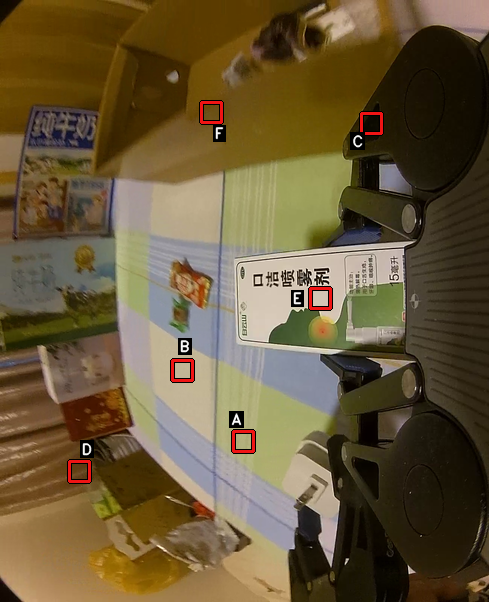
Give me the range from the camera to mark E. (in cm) 12.7
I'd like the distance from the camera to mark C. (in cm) 6.9
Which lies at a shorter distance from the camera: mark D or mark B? mark B
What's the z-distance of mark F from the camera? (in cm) 13.1
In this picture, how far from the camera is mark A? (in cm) 33.5
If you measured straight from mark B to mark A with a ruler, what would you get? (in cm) 14.1
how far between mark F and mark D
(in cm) 202.8
